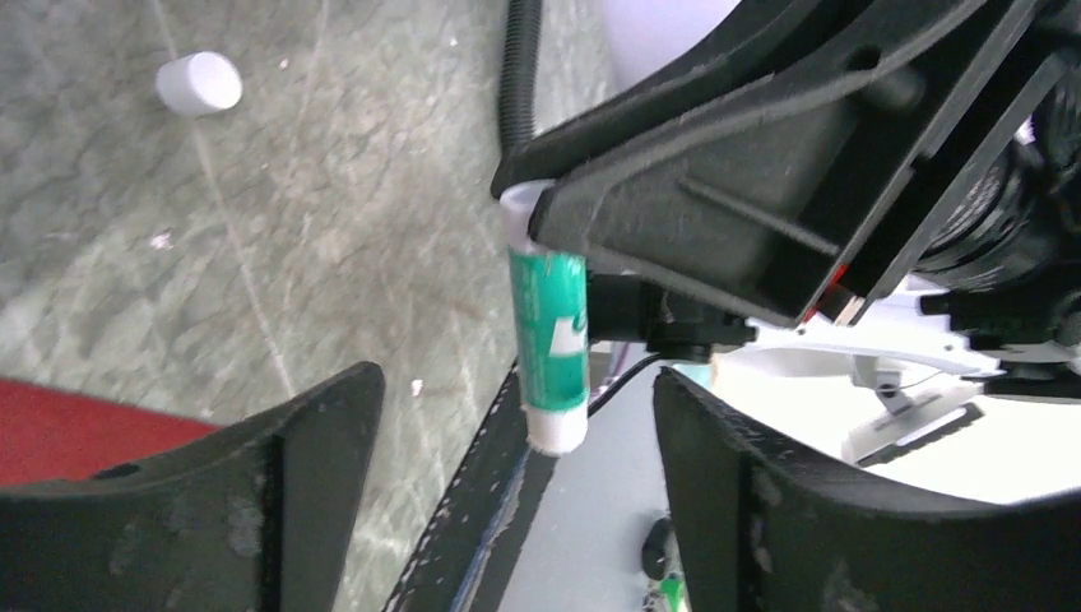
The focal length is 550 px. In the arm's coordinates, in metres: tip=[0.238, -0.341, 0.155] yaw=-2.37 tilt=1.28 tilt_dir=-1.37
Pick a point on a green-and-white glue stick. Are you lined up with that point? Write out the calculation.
Green-and-white glue stick: at (546, 270)
Where the gripper would land, going straight down: (516, 374)
Offset right in the image ≈ -0.014 m, ignoring height (the point only appears right of the landing spot because of the viewpoint)
Offset up in the image ≈ 0.025 m
Image right, in the arm's axes = (cos(yaw), sin(yaw)) = (cos(-2.37), sin(-2.37)) = (-0.717, -0.697)
Image up, in the arm's axes = (-sin(yaw), cos(yaw)) = (0.697, -0.717)
Move = offset right × image right + offset up × image up = -0.014 × (-0.717, -0.697) + 0.025 × (0.697, -0.717) = (0.027, -0.008) m
Goal = tip + move = (0.238, -0.341) + (0.027, -0.008) = (0.265, -0.349) m
Distance to move = √(0.027² + (-0.008)²) = 0.028 m
Lined up (within 0.02 m)? 0.028 ≥ 0.02, so no
